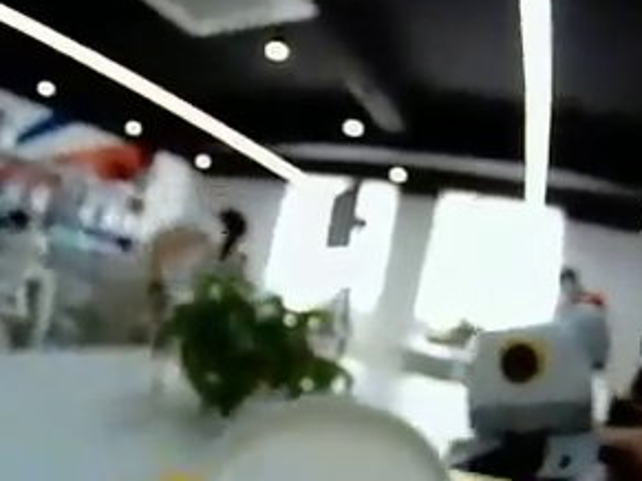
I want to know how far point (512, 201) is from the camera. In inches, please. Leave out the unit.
202.4
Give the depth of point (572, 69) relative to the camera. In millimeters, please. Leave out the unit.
2717
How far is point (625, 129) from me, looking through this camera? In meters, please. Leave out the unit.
3.184
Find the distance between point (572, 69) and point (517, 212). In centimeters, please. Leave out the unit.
258.8
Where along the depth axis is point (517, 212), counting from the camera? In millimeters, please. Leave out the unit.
5097
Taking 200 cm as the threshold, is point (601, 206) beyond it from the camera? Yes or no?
Yes.
